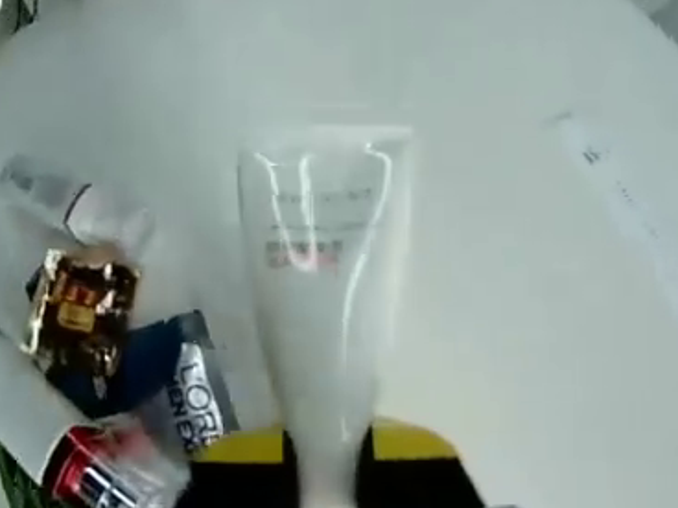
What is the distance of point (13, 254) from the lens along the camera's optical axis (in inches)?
7.27

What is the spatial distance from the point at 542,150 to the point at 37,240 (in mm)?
354

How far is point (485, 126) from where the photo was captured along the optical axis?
254 millimetres

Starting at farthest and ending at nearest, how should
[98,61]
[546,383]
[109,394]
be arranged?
[98,61] → [546,383] → [109,394]

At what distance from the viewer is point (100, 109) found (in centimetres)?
23.6

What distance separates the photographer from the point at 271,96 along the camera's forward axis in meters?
0.247

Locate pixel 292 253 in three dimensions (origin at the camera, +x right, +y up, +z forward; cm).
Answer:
(-1.4, 0.0, 11.8)

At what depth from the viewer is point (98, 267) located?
0.602 ft

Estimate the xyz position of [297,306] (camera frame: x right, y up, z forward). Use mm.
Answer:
(-12, -15, 110)

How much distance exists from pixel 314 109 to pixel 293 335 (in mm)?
183

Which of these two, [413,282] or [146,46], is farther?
[146,46]

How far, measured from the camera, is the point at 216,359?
0.175m

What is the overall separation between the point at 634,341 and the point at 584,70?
0.918 ft

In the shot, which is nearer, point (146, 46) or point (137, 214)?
point (137, 214)

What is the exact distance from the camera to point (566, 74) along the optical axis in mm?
301

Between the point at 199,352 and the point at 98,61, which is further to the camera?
the point at 98,61

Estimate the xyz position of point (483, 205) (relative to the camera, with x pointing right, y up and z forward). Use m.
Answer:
(0.089, 0.030, 0.226)

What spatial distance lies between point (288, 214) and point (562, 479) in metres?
0.200

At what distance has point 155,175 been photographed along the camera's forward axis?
0.215 meters

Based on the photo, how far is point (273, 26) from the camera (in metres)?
0.283

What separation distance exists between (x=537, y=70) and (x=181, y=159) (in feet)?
1.016

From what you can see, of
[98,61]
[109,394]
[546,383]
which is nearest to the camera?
[109,394]

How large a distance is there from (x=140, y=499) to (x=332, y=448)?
98mm
